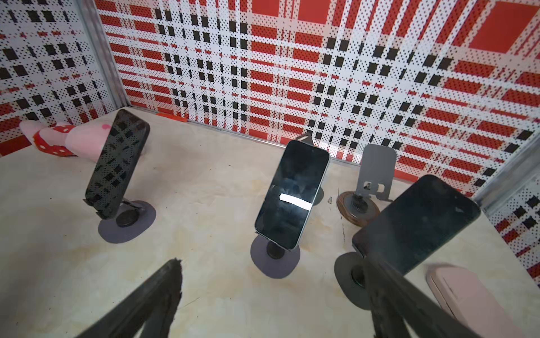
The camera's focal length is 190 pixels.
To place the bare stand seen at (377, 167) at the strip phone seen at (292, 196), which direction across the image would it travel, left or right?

Left

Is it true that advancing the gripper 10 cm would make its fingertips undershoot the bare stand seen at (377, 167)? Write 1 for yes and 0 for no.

1

